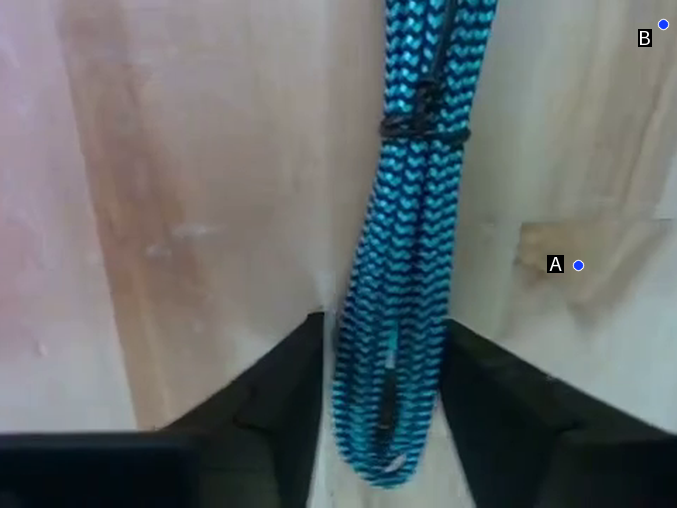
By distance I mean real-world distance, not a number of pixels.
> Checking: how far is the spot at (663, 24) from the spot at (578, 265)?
49 mm
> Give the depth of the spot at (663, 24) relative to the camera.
83 mm
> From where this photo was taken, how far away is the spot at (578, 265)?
101 mm
